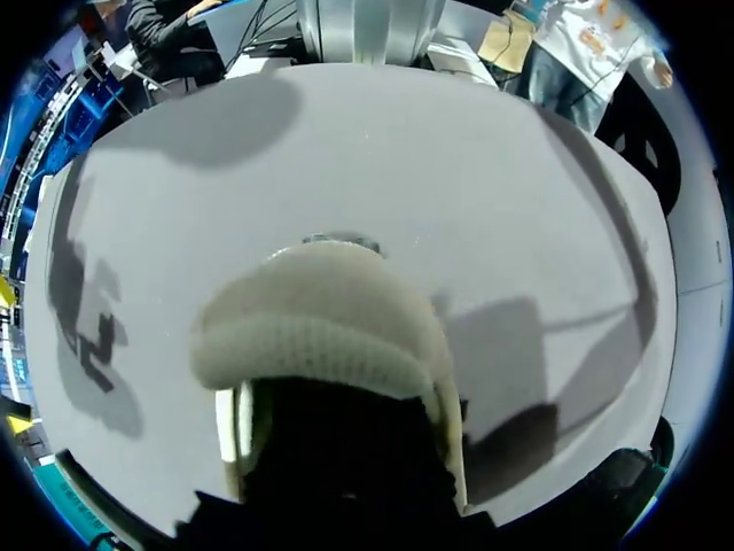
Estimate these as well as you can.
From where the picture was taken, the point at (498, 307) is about 15.0 centimeters away.
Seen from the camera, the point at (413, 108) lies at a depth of 17.9 centimeters.
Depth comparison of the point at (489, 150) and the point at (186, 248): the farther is the point at (489, 150).
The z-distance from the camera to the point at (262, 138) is 16.7 centimeters.
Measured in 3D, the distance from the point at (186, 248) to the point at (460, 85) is 31.1 centimeters.
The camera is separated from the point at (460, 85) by 19.1 centimeters.
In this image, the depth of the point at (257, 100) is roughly 17.6 centimeters.
